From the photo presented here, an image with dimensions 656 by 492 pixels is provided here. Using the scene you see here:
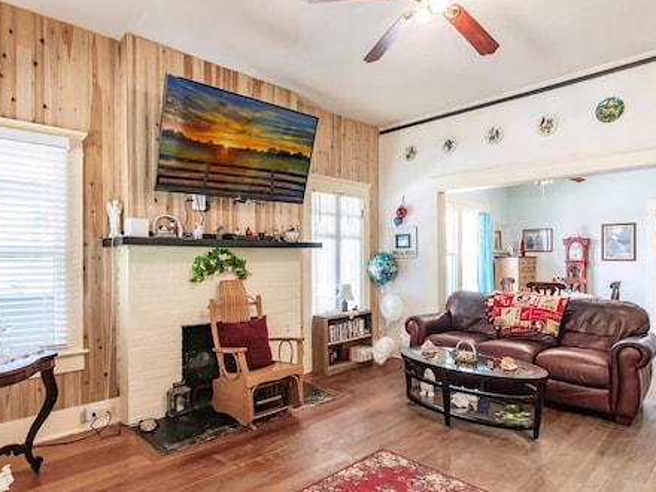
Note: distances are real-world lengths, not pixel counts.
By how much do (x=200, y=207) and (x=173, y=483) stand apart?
2.26 metres

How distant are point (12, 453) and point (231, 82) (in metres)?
3.46

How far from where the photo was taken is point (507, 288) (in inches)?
316

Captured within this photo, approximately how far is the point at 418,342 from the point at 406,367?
822 mm

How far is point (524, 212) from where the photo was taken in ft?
29.3

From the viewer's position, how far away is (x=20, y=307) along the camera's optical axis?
301 cm

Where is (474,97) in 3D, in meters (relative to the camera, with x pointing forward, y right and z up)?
(4.70, 1.68, 1.69)

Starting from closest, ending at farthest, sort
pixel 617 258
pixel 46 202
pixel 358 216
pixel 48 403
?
pixel 48 403 < pixel 46 202 < pixel 358 216 < pixel 617 258

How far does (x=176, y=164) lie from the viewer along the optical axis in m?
3.50

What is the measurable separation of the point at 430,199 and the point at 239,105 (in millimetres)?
2690

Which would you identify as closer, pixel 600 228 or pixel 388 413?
pixel 388 413

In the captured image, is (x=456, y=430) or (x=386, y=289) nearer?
(x=456, y=430)

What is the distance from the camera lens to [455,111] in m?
5.01

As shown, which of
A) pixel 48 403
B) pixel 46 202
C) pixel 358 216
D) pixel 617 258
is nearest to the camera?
pixel 48 403

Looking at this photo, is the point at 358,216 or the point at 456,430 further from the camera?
the point at 358,216

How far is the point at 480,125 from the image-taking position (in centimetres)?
479

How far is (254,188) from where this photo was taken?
13.2 ft

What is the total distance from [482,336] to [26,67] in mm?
4707

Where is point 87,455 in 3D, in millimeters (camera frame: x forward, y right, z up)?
(2805, -1663, -1453)

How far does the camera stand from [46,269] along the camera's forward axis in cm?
314

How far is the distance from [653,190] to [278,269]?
699 cm

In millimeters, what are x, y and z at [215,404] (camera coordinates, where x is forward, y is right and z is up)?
(3485, -966, -1372)

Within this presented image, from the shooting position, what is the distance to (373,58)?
2.91 m
